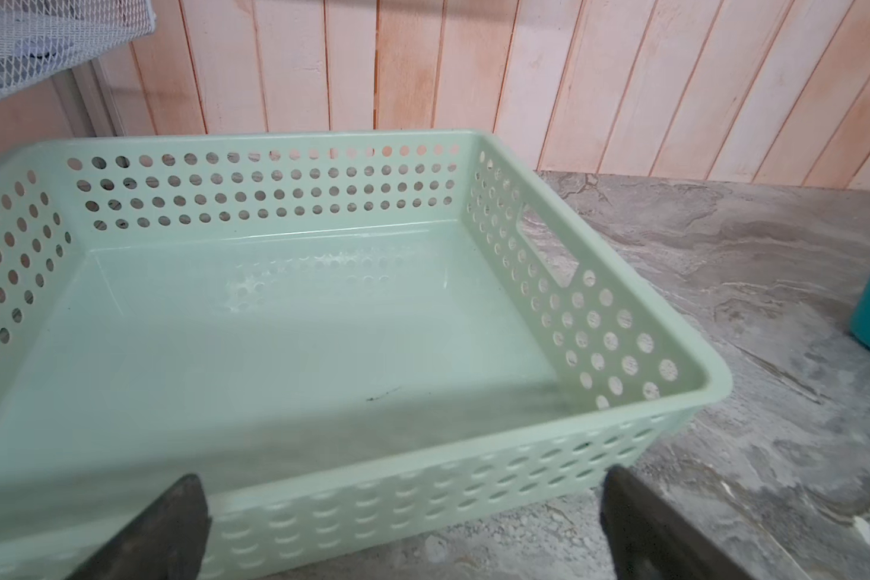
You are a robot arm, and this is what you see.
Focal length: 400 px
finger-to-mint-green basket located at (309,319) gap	18.8 centimetres
